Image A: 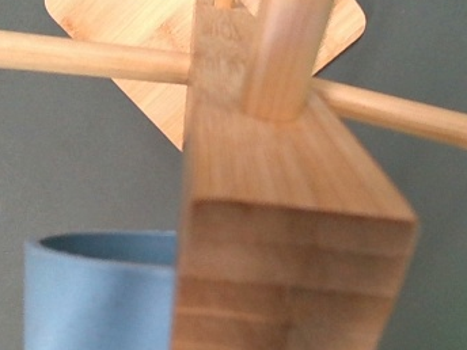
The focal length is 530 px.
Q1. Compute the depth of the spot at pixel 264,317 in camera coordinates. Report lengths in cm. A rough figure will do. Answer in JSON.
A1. {"result_cm": 7}

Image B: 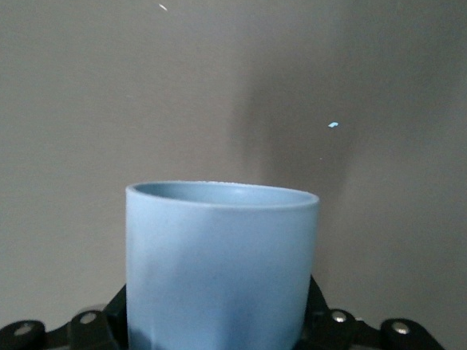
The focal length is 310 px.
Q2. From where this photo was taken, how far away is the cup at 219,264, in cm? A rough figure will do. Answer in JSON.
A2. {"result_cm": 10}

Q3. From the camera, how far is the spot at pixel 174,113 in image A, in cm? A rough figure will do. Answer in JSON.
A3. {"result_cm": 39}

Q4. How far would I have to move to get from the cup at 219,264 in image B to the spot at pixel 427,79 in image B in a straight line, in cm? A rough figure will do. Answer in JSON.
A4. {"result_cm": 23}

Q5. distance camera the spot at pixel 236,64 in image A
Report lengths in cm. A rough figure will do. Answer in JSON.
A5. {"result_cm": 13}

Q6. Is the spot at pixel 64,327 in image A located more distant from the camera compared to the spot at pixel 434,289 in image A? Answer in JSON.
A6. {"result": false}

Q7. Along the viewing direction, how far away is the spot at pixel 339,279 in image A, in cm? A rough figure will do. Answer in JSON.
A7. {"result_cm": 7}

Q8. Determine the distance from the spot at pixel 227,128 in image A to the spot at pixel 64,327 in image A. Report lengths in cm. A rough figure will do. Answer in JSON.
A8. {"result_cm": 5}

